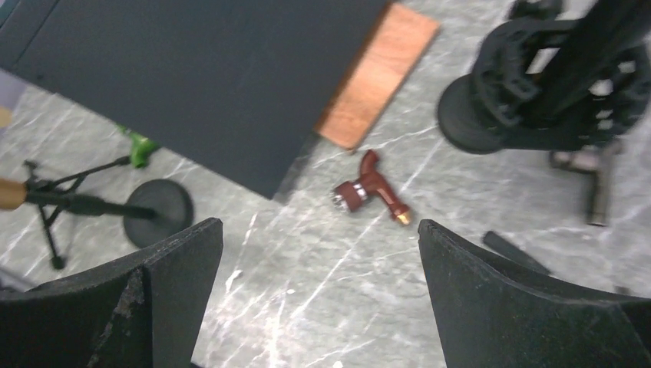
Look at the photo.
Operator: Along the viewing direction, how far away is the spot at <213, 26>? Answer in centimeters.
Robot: About 31.3cm
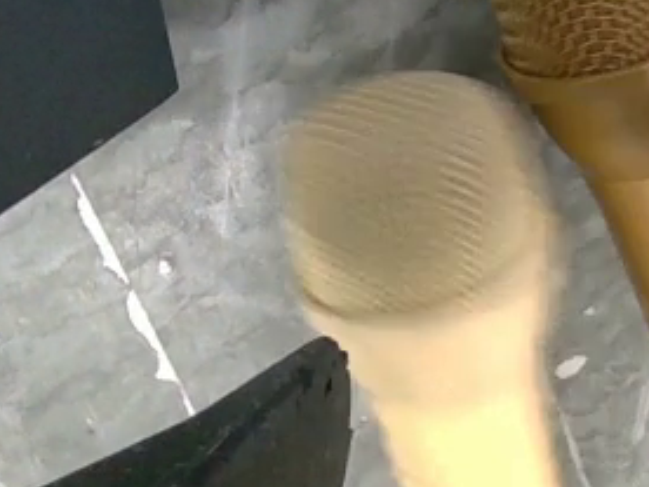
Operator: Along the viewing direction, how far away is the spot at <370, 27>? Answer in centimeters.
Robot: About 20.3cm
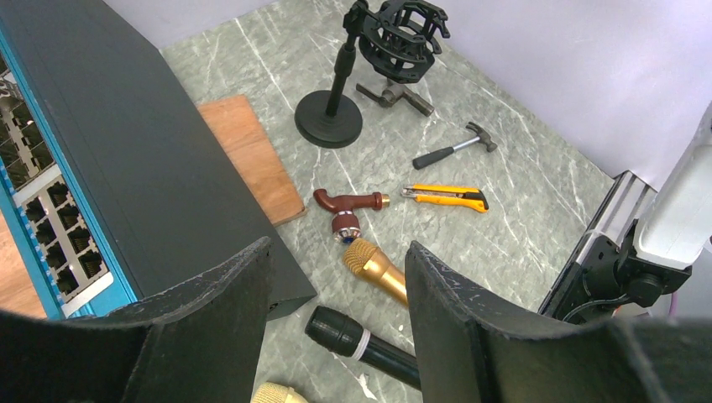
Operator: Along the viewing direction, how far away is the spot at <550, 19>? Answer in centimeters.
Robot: About 63.6cm
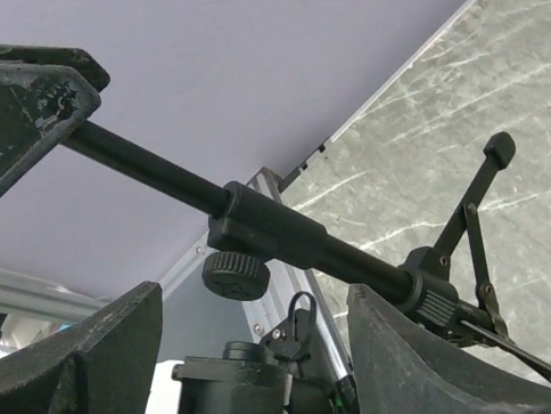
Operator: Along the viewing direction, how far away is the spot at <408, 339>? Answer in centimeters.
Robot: About 9.4cm
